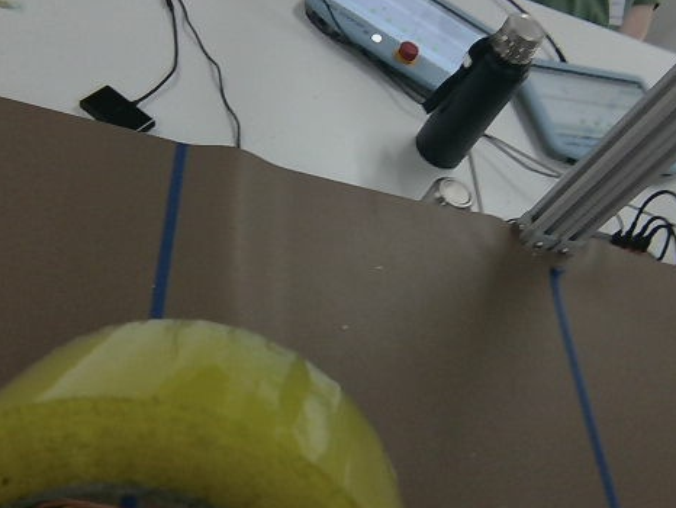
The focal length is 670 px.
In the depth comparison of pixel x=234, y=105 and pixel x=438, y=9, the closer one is pixel x=234, y=105.
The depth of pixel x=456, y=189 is 72 cm.
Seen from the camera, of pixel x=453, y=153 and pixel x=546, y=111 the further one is pixel x=546, y=111.
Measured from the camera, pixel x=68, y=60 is 72 cm away.
